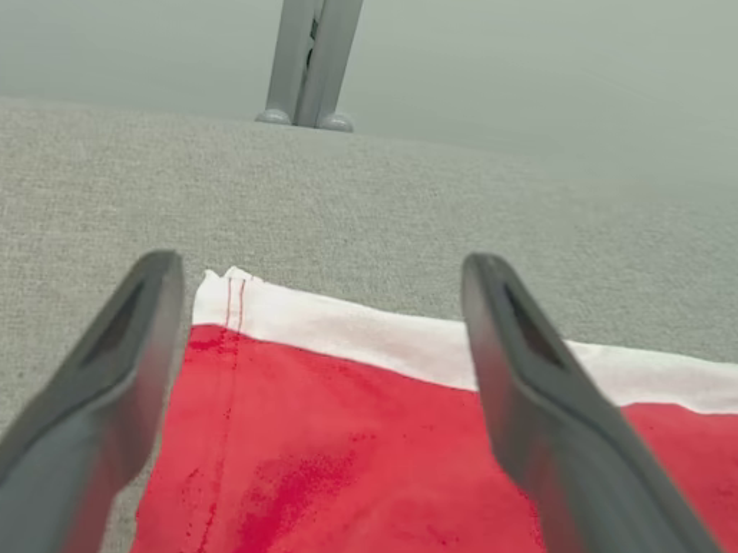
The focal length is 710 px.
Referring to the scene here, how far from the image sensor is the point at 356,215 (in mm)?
349

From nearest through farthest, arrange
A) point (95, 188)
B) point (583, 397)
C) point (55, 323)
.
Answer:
point (583, 397), point (55, 323), point (95, 188)

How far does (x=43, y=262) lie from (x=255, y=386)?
11.0cm

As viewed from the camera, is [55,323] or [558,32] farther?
[558,32]

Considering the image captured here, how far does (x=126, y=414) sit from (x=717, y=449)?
8.85 inches

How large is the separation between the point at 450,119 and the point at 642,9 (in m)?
0.228

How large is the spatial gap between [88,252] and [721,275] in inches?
12.65

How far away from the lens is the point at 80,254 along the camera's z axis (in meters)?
0.275

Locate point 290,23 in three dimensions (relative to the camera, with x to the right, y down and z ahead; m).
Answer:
(-0.076, -0.247, 0.666)

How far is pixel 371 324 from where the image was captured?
258 mm

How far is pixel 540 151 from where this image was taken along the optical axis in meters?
0.840

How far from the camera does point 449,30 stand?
71.0 cm

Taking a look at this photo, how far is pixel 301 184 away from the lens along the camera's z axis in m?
0.361

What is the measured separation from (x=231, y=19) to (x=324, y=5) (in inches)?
3.62

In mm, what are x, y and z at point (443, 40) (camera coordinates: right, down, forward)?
(76, -242, 717)

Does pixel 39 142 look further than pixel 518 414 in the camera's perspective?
Yes

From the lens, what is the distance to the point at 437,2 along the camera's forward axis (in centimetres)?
68.8

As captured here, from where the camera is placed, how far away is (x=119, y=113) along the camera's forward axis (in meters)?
0.399

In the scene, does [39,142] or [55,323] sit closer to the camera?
[55,323]

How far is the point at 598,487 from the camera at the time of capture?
7.4cm

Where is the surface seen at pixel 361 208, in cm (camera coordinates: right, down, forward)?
(-0.4, -3.5, 35.4)

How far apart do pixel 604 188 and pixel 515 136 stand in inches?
14.68

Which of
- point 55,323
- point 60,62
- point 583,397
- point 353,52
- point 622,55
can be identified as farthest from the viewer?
point 622,55
